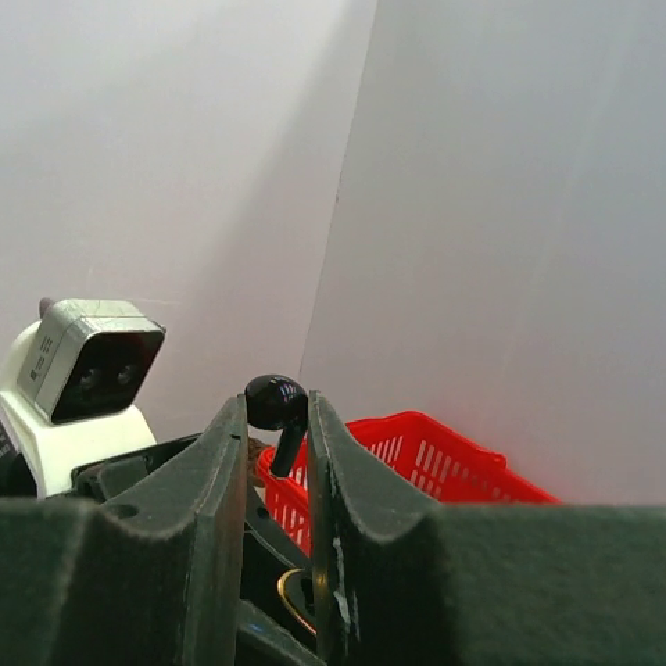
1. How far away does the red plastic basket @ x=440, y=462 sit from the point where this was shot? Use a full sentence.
Judging by eye, the red plastic basket @ x=440, y=462 is 80.4 cm from the camera.
